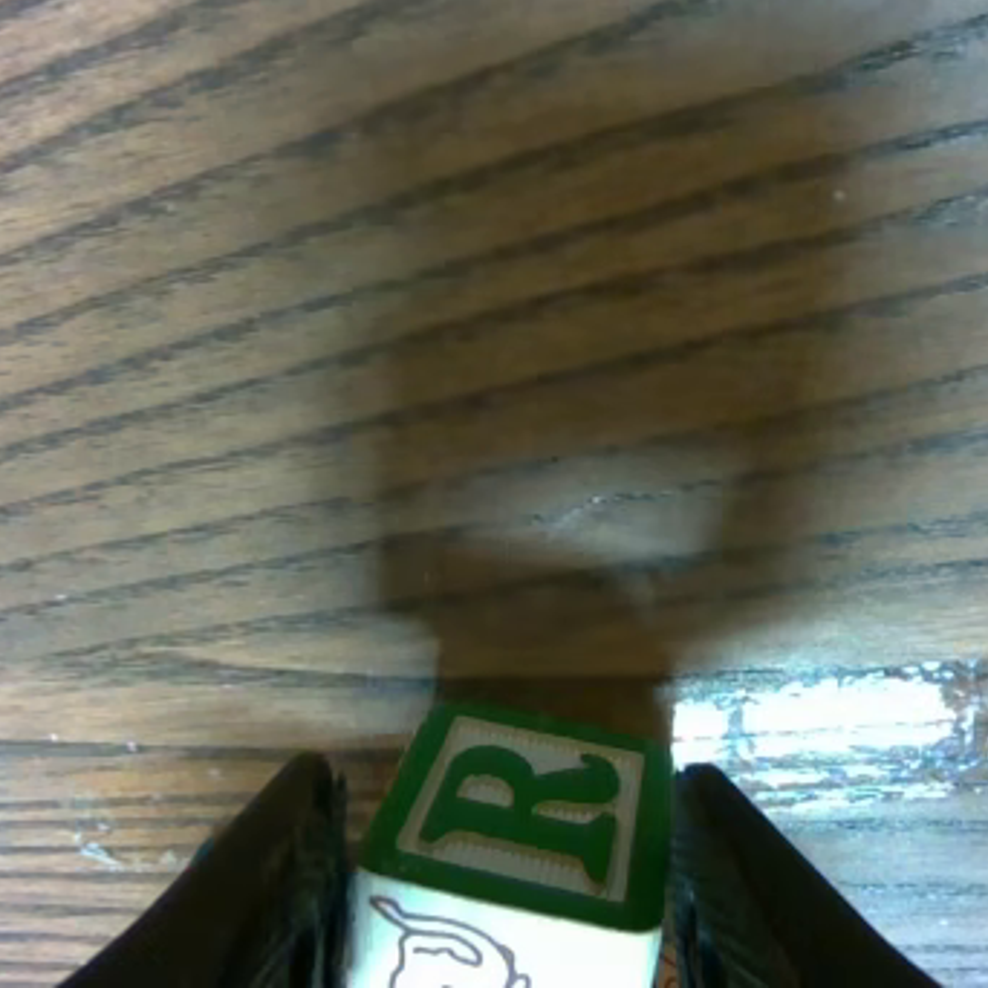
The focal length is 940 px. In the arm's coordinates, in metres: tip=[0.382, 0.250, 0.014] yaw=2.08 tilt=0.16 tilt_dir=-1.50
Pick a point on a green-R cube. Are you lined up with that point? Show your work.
Green-R cube: pixel (533, 804)
Where the gripper would land: (527, 808)
Offset right in the picture ≈ 0.001 m
Offset up in the picture ≈ 0.004 m
Picture right, in the arm's axes = (cos(yaw), sin(yaw)) = (cos(2.08), sin(2.08)) = (-0.487, 0.873)
Picture up, in the arm's axes = (-sin(yaw), cos(yaw)) = (-0.873, -0.487)
Move = offset right × picture right + offset up × picture up = 0.001 × (-0.487, 0.873) + 0.004 × (-0.873, -0.487) = (-0.004, -0.001) m
New position = tip + move = (0.382, 0.250) + (-0.004, -0.001) = (0.378, 0.249) m
Distance to move = √((-0.004)² + (-0.001)²) = 0.004 m
Lined up (within 0.02 m)? 0.004 < 0.02, so yes
